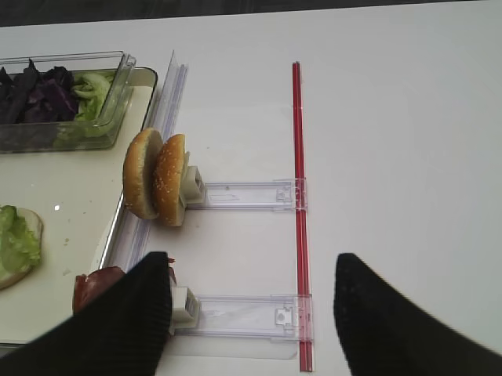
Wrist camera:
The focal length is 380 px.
Measured only along the gripper's pointing direction, how far away from the fingertips is the tray at (72, 188)? Measure in millimeters.
=> 298 millimetres in the pointing direction.
Check whether the tray at (72, 188) lies right of the TCP.
=> No.
